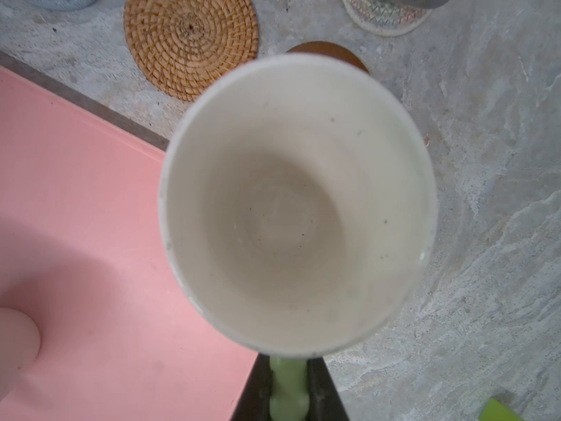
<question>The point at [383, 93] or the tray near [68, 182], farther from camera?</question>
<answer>The tray near [68, 182]</answer>
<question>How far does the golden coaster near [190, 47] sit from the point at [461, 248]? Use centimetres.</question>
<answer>About 31.9 centimetres</answer>
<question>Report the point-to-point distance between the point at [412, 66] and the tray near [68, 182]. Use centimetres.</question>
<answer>About 32.6 centimetres</answer>
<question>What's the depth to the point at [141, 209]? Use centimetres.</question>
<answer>About 20.9 centimetres</answer>
